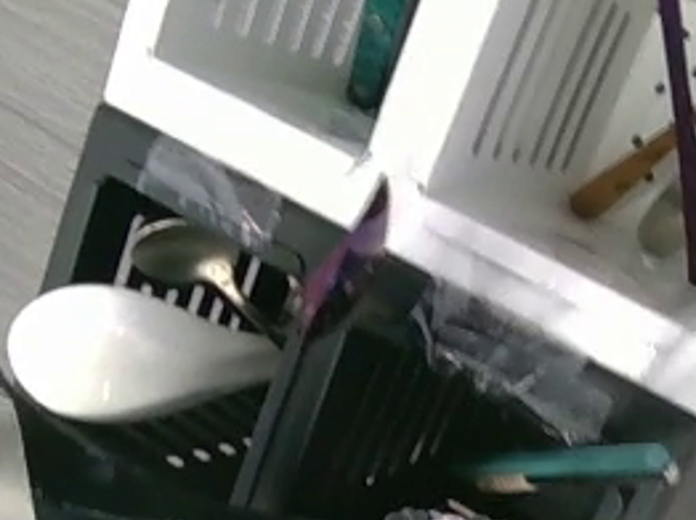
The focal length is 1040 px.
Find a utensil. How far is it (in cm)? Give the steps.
Position in the image: (107, 354)
Endpoints: (135, 419), (150, 298)
Size in the image = sqrt((150 - 135)^2 + (419 - 298)^2) = 122 px
True size: about 3.7 cm
Distance = focal length * true size / size in the image = 1040 * 3.7 / 122 = 31.5 cm
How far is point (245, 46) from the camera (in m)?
0.308
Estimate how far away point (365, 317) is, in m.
0.257
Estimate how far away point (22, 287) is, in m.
0.483
